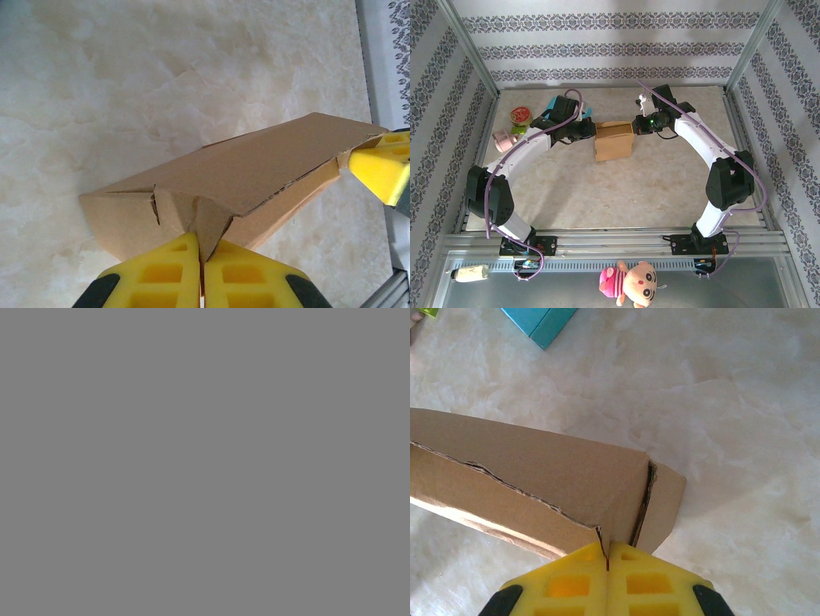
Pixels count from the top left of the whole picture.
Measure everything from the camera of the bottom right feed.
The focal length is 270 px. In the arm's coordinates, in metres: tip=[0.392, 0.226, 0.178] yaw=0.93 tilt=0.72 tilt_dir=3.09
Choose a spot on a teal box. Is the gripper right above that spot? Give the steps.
Teal box: at (539, 312)
Spot straight below the gripper: (685, 516)
Error right in the picture ≈ -0.142 m
Error up in the picture ≈ 0.224 m
Picture right, in the arm's axes = (cos(yaw), sin(yaw)) = (cos(0.93), sin(0.93)) = (0.598, 0.802)
Picture up, in the arm's axes = (-sin(yaw), cos(yaw)) = (-0.802, 0.598)
Move = error right × picture right + error up × picture up = -0.142 × (0.598, 0.802) + 0.224 × (-0.802, 0.598) = (-0.265, 0.020) m
New position = tip + move = (0.392, 0.226) + (-0.265, 0.020) = (0.127, 0.246) m
Length of the move = √((-0.265)² + 0.020²) = 0.266 m
Lined up (within 0.02 m)? 0.266 ≥ 0.02, so no
